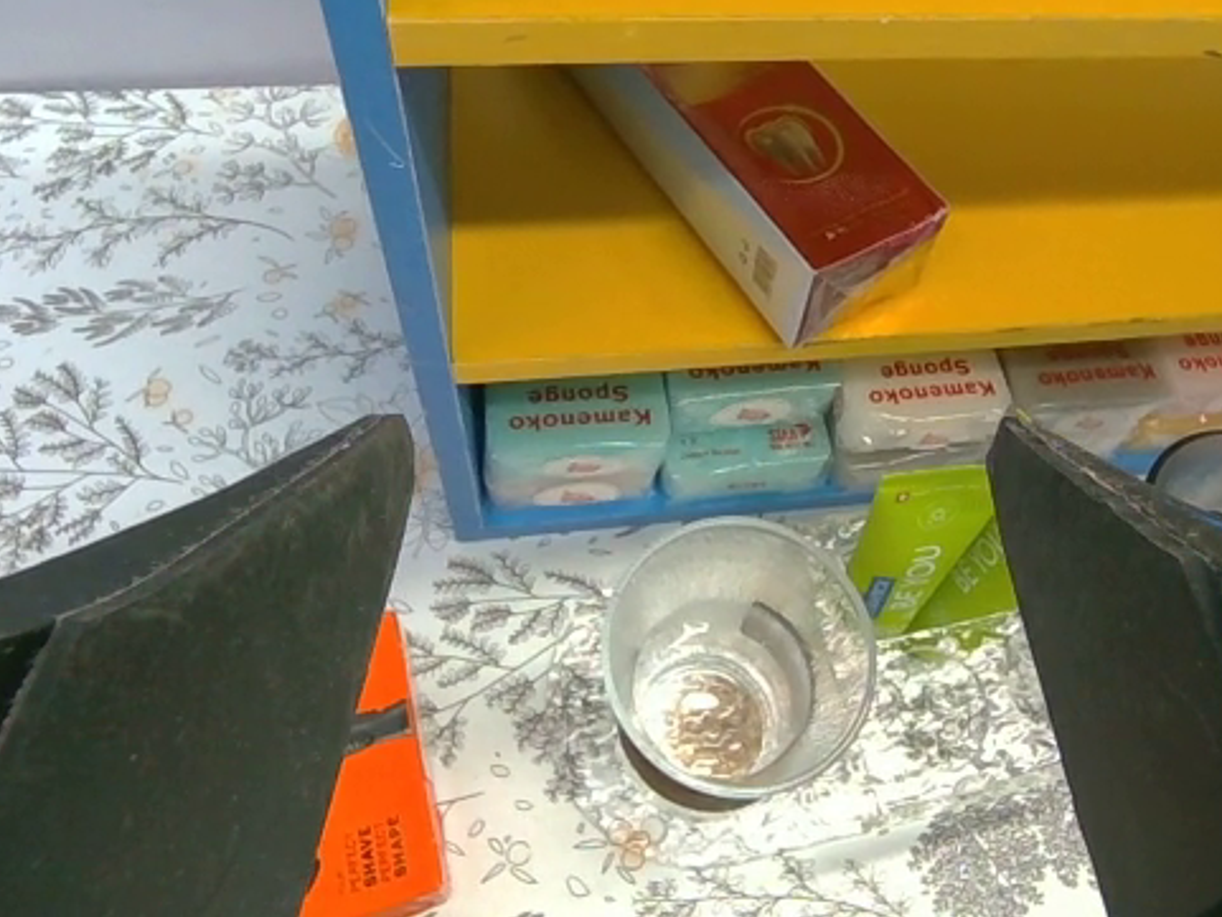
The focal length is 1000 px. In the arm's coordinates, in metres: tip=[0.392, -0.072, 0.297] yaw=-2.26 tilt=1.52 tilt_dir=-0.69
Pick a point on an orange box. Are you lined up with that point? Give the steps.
Orange box: pixel (379, 870)
Going straight down, the gripper lands at: (631, 733)
Offset right in the picture ≈ -0.076 m
Offset up in the picture ≈ -0.024 m
Picture right, in the arm's axes = (cos(yaw), sin(yaw)) = (cos(-2.26), sin(-2.26)) = (-0.636, -0.772)
Picture up, in the arm's axes = (-sin(yaw), cos(yaw)) = (0.772, -0.636)
Move = offset right × picture right + offset up × picture up = -0.076 × (-0.636, -0.772) + (-0.024) × (0.772, -0.636) = (0.030, 0.074) m
Goal = tip + move = (0.392, -0.072) + (0.030, 0.074) = (0.422, 0.002) m
Distance to move = √(0.030² + 0.074²) = 0.080 m
Lined up (within 0.02 m)? 0.080 ≥ 0.02, so no
